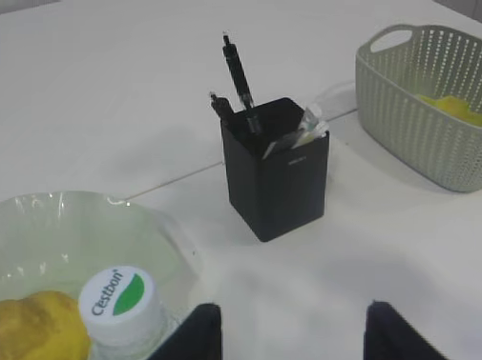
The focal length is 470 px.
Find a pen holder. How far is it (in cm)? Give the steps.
Location: (276, 190)
Edges: (271, 102), (286, 232)
Apparent size = √((286 - 271)² + (232 - 102)²) = 131 px
True size ≈ 12.7 cm
Depth = focal length · true size / apparent size = 470 · 12.7 / 131 = 45.6 cm
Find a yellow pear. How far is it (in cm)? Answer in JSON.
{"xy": [33, 340], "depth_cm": 31.2}
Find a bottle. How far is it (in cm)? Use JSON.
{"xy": [127, 319], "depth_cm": 19.4}
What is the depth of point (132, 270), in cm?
21.0
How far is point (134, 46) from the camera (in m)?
0.765
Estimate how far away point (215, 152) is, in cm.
56.4
